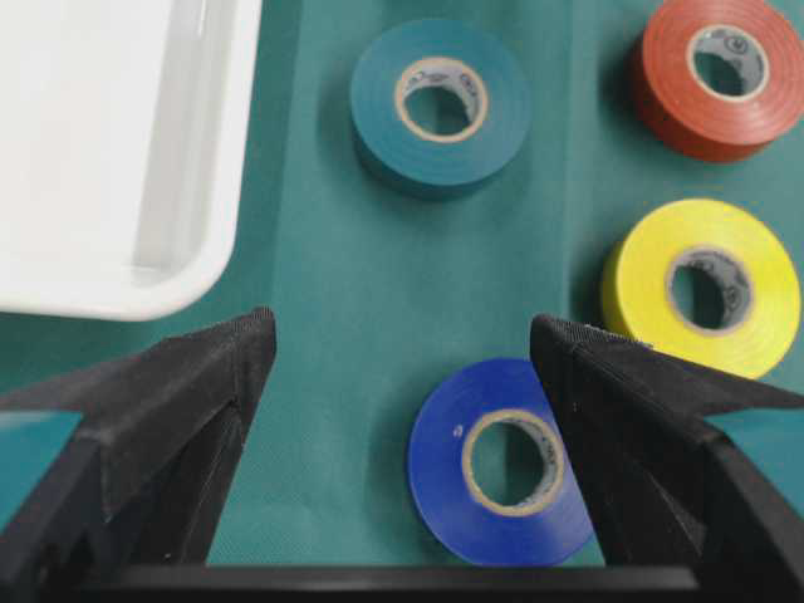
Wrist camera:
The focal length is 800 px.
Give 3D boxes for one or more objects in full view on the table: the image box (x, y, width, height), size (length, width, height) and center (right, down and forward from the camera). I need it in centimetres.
- blue tape roll: [350, 19, 181, 179], [7.2, 7.0, 1.8], [1.4, -7.5, 32.2] cm

